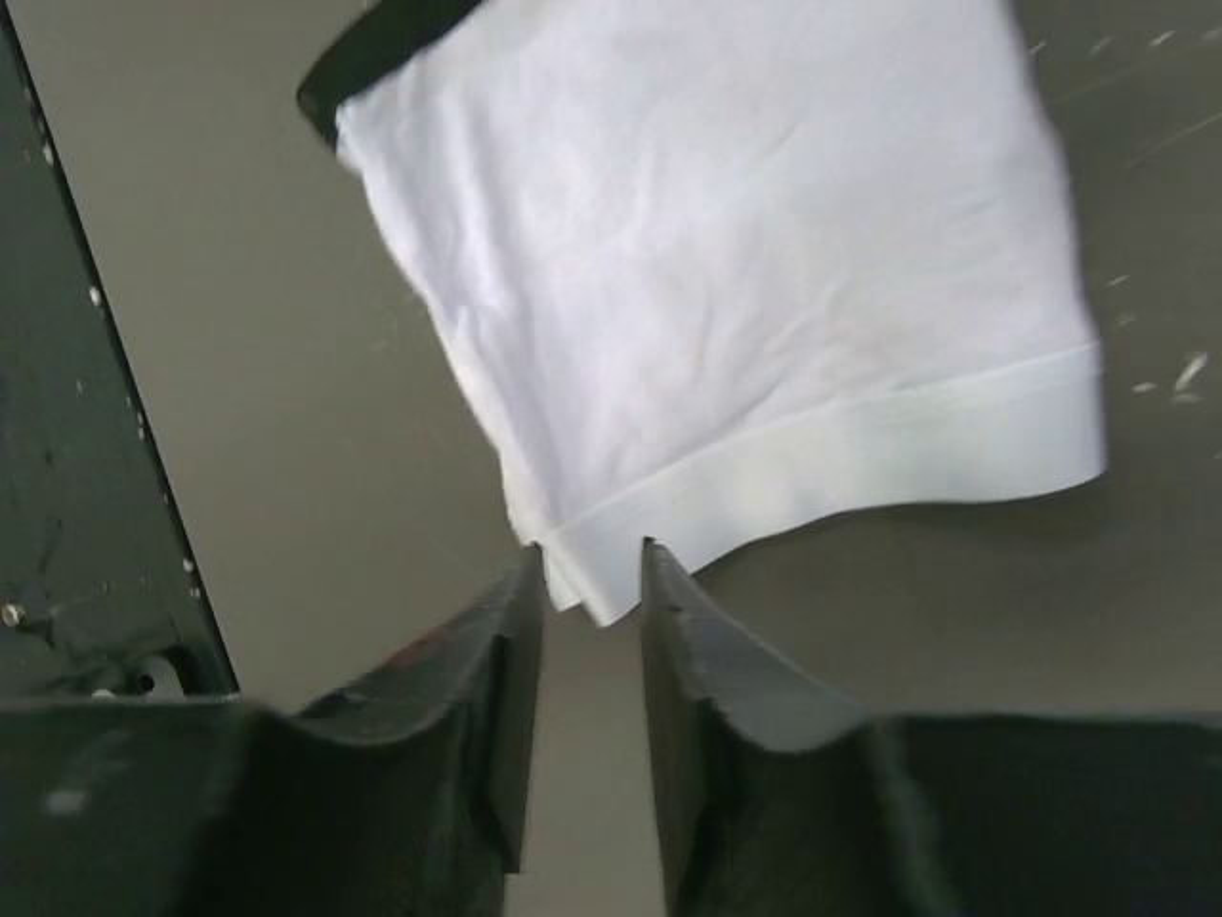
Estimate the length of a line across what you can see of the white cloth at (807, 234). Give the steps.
Physical span ~ 16.6 cm
Opposite edges: (443, 342), (1061, 160)
Span in pixels = sqrt((1061 - 443)**2 + (342 - 160)**2) = 644 px
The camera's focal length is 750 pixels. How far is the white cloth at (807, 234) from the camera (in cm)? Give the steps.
Distance from the camera = focal length * physical span / span in pixels = 750 * 16.6 / 644 = 19.3 cm
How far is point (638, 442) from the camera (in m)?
0.212
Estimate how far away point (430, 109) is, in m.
0.215
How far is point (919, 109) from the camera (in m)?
0.176
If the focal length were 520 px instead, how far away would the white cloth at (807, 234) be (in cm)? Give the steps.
Distance from the camera = focal length * physical span / span in pixels = 520 * 16.6 / 644 = 13.4 cm
